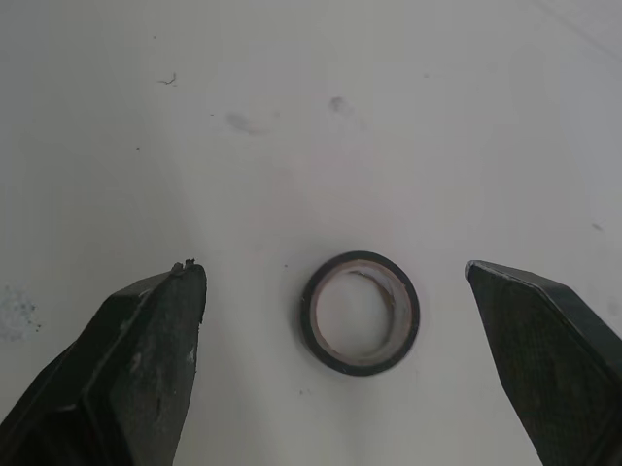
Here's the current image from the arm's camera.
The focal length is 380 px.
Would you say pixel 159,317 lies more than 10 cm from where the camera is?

No.

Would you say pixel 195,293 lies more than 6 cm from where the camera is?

Yes.

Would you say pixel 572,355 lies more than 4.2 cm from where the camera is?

Yes.

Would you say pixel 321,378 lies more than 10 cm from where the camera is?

Yes.

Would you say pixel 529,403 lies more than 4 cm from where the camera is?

Yes.

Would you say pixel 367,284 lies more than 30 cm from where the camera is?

No.

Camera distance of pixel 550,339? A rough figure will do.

Looks like 7 cm.

